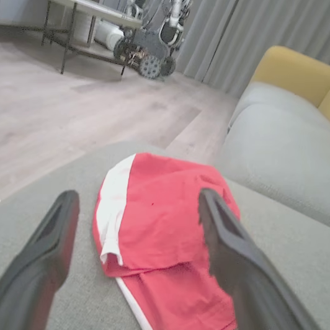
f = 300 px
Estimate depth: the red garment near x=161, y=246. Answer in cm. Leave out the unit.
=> 29.6
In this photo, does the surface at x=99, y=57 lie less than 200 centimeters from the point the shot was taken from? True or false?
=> False
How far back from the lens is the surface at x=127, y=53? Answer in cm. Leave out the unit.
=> 296.1
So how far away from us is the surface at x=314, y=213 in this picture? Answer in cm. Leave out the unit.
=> 70.7
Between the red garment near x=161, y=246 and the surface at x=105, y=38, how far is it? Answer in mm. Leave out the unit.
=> 3419
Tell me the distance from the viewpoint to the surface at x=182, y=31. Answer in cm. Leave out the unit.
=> 295.1
